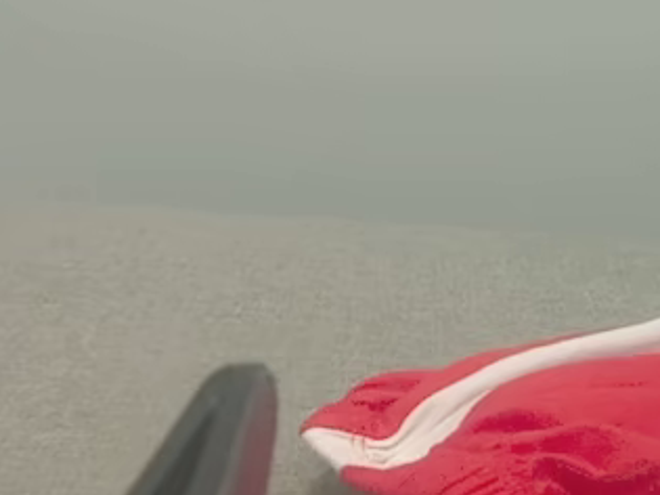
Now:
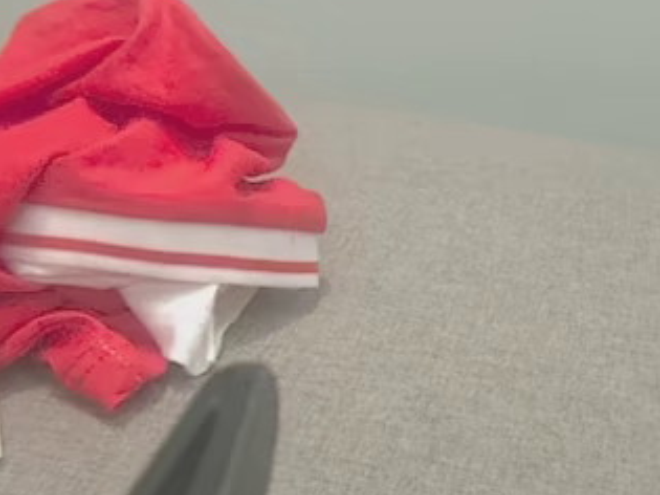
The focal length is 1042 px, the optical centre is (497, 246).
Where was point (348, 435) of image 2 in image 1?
out of view
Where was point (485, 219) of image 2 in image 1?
[116, 337]
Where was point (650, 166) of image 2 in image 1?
[327, 244]
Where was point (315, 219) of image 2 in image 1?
out of view
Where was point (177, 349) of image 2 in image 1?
out of view
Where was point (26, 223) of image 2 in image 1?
out of view
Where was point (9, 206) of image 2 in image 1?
out of view
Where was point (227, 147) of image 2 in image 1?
out of view
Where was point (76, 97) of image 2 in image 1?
out of view
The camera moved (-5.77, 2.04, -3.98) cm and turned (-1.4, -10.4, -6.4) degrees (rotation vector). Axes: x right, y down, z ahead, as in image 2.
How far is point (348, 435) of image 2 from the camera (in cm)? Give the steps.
Same point in image 1: out of view, so can't triangulate
Estimated depth ≈ 27.6 cm
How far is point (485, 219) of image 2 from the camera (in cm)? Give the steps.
Same point in image 1: (116, 337)
Lens distortion: small
Corrected for the turn = (116, 337) rotated by (1.4, 10.4, 6.4) degrees = (313, 277)
Shift in x = 313 − 485 = -172 px
Pixels from centre = 313 − 497 = -184 px
Depth = (focal length × move right − pixels from centre × move ahead) ÷ shift = (1042 × (-5.77) − (-184) × (-3.98)) ÷ (-172) = (-6012.34 − 732.32) ÷ (-172) = -6744.66 ÷ (-172) = 39.2 cm
